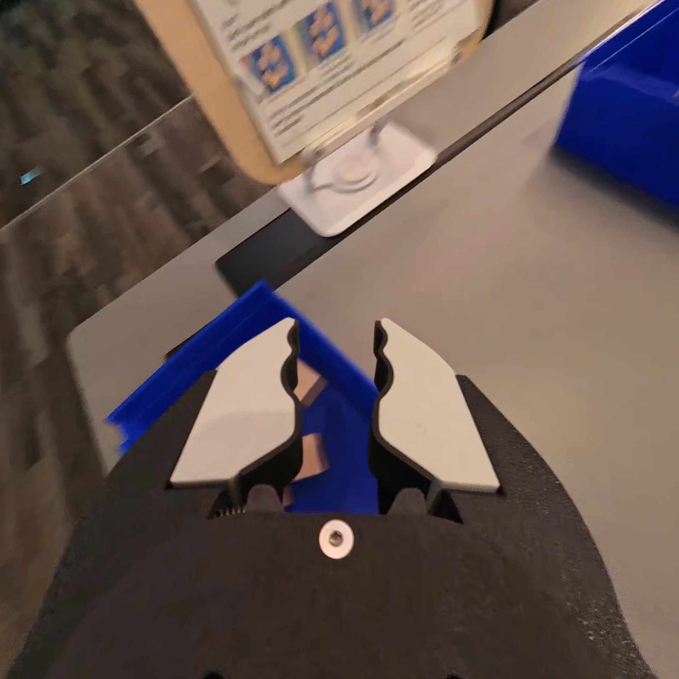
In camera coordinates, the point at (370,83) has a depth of 30.0 centimeters.
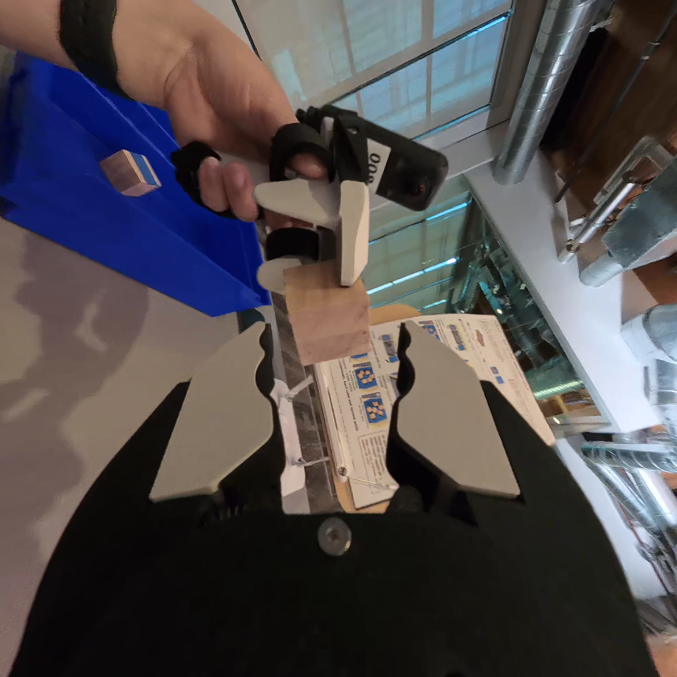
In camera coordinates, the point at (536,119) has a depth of 240.9 centimeters.
